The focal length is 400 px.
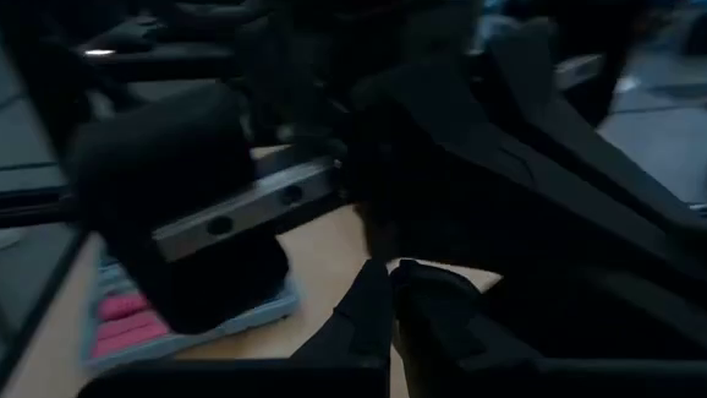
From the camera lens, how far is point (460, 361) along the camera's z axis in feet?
0.187

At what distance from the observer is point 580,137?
104mm

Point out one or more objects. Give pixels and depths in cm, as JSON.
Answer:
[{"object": "open tool case", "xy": [132, 322], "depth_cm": 39.1}]

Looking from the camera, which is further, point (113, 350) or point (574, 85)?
point (113, 350)

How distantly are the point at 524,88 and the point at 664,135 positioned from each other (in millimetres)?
3799

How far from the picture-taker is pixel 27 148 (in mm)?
2808

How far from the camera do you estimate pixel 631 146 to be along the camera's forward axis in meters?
2.892

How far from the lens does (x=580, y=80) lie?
14.8cm

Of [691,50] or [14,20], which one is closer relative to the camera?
[14,20]

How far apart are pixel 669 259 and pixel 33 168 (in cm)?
327.3

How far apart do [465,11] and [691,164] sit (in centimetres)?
332.2

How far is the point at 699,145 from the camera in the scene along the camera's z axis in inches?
112.74

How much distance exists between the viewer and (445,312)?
7.3 centimetres

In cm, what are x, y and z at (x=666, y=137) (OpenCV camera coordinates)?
(238.5, -46.6, 299.8)

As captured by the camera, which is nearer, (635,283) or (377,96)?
(635,283)

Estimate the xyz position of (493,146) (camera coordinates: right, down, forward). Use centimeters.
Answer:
(3.4, -1.3, 9.7)

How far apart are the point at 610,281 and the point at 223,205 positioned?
0.293 ft

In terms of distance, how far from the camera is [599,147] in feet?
0.337
